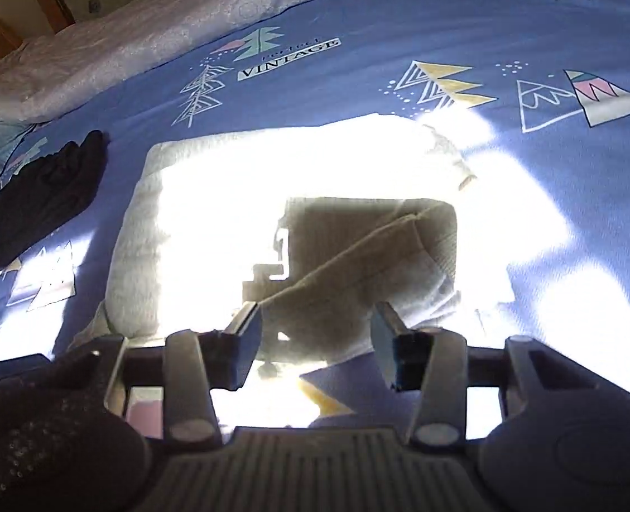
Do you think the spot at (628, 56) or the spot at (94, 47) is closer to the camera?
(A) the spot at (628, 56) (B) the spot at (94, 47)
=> A
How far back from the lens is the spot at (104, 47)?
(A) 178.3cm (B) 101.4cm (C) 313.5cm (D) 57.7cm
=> B
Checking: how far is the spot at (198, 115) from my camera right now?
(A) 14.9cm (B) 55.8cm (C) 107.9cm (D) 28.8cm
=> B
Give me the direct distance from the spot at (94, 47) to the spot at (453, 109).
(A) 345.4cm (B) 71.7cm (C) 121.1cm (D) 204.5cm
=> C
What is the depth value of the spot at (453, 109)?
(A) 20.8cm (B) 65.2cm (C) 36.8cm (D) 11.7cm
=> C
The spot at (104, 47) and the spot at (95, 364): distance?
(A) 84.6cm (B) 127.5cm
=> B
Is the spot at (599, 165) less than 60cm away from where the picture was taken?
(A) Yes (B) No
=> A
